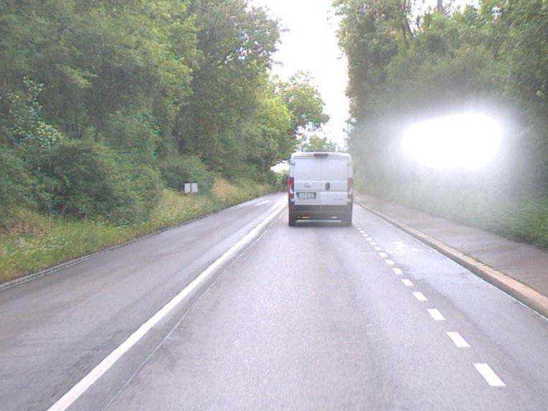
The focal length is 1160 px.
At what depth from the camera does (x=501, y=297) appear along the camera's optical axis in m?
14.3

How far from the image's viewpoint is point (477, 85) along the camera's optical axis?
3300cm

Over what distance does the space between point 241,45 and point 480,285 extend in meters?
62.7

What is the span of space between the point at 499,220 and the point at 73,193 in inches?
474

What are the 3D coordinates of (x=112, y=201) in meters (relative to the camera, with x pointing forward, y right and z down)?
(32.38, -4.44, -0.11)

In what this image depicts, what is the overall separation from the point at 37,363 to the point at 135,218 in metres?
24.0

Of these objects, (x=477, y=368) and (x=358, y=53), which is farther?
(x=358, y=53)

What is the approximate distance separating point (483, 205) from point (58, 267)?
35.7ft

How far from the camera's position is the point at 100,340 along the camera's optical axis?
450 inches

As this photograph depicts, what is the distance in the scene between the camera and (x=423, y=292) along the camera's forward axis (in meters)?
15.1

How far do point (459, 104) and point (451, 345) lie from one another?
23.3m

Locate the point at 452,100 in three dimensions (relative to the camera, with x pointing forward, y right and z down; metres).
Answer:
(32.80, 5.10, -2.85)

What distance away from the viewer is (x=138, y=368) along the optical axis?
9311mm

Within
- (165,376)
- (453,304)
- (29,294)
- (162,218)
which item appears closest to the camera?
(165,376)

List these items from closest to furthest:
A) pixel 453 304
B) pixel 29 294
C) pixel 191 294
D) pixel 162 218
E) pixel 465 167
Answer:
1. pixel 453 304
2. pixel 191 294
3. pixel 29 294
4. pixel 465 167
5. pixel 162 218

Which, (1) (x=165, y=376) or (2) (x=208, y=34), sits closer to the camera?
(1) (x=165, y=376)

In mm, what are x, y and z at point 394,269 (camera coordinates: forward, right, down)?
(18663, 1953, 982)

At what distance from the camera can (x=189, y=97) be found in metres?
72.3

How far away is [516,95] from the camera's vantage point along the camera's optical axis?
2408 cm

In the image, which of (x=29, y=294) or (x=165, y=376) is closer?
(x=165, y=376)

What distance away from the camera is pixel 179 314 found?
13071 mm

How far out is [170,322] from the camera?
12.3 m

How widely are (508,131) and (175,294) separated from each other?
54.3 ft
